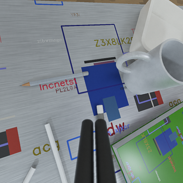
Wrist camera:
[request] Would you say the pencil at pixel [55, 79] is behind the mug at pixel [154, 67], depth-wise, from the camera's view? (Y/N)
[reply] Y
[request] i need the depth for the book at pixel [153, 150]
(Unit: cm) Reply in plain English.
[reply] Looking through the camera, the book at pixel [153, 150] is about 18.7 centimetres away.
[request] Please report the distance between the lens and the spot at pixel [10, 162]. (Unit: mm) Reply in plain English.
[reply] Along the camera's viewing axis, the spot at pixel [10, 162] is 150 millimetres out.
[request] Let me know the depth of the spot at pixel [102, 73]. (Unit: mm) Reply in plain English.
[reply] The estimated depth of the spot at pixel [102, 73] from the camera is 213 millimetres.
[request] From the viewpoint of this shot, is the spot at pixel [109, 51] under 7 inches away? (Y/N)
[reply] N
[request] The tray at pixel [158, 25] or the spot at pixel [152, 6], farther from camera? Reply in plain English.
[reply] Given the tray at pixel [158, 25] and the spot at pixel [152, 6], the farther one from the lens is the tray at pixel [158, 25].
